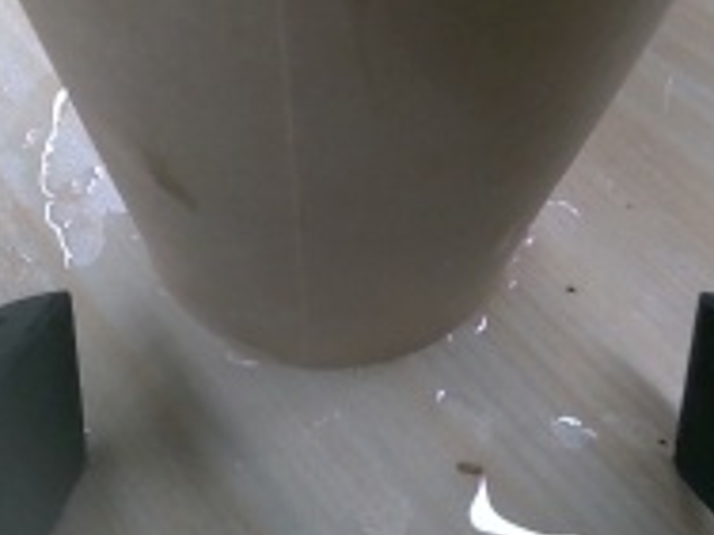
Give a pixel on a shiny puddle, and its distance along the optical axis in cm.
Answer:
[510,525], 10.0 cm

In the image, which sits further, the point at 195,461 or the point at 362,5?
the point at 195,461

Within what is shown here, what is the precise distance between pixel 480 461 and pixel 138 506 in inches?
1.69

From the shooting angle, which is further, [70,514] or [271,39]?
[70,514]

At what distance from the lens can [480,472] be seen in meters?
0.104

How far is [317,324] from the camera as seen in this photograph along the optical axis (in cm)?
9.6

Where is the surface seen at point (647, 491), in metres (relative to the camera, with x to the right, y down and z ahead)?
(0.036, 0.028, 0.104)

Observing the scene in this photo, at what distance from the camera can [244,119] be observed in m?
0.061

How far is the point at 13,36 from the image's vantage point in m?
0.139

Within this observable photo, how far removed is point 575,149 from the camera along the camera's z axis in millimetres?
84

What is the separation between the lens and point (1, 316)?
8.1 cm

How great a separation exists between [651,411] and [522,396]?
0.017 metres

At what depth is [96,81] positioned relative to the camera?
0.212 feet

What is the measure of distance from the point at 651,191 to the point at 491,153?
6.8 centimetres

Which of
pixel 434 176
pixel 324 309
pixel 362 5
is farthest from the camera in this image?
pixel 324 309

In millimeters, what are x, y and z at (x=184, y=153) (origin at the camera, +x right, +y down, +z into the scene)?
(-14, -9, 68)

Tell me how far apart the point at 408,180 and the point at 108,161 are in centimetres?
3.2

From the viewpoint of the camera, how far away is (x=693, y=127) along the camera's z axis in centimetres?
13.5

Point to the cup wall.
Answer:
(339,85)
